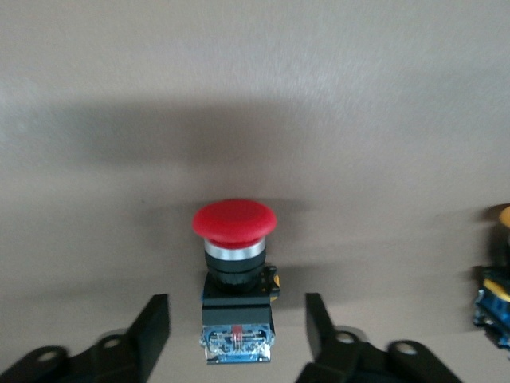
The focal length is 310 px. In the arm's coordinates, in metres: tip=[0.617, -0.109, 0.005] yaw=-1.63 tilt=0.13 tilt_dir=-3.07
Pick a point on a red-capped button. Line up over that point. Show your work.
Red-capped button: pixel (236, 275)
Where the gripper would land: (236, 305)
Gap right in the image ≈ 0.001 m
Gap up in the image ≈ 0.029 m
Image right, in the arm's axes = (cos(yaw), sin(yaw)) = (cos(-1.63), sin(-1.63)) = (-0.059, -0.998)
Image up, in the arm's axes = (-sin(yaw), cos(yaw)) = (0.998, -0.059)
Move = gap right × image right + gap up × image up = 0.001 × (-0.059, -0.998) + 0.029 × (0.998, -0.059) = (0.029, -0.003) m
Target = tip + move = (0.617, -0.109) + (0.029, -0.003) = (0.646, -0.112) m
Distance to move = √(0.029² + (-0.003)²) = 0.029 m
Lined up before the move (within 0.02 m)? 0.029 ≥ 0.02, so no
